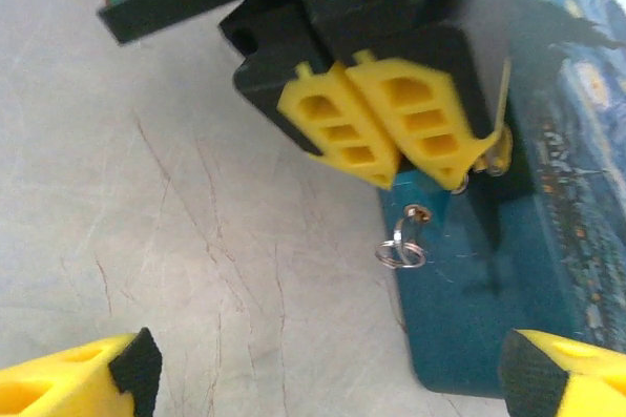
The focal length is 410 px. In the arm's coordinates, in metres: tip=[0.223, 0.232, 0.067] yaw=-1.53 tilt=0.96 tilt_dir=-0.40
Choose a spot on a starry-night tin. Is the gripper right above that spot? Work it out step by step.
Starry-night tin: pixel (578, 209)
Going straight down, the gripper lands at: (238, 358)
Error right in the image ≈ 0.085 m
Error up in the image ≈ 0.044 m
Image right, in the arm's axes = (cos(yaw), sin(yaw)) = (cos(-1.53), sin(-1.53)) = (0.041, -0.999)
Image up, in the arm's axes = (-sin(yaw), cos(yaw)) = (0.999, 0.041)
Move = error right * image right + error up * image up = 0.085 * (0.041, -0.999) + 0.044 * (0.999, 0.041) = (0.047, -0.083) m
Goal = tip + move = (0.223, 0.232) + (0.047, -0.083) = (0.270, 0.149) m
Distance to move = sqrt(0.047^2 + (-0.083)^2) = 0.095 m
Lined up (within 0.02 m)? 0.095 >= 0.02, so no
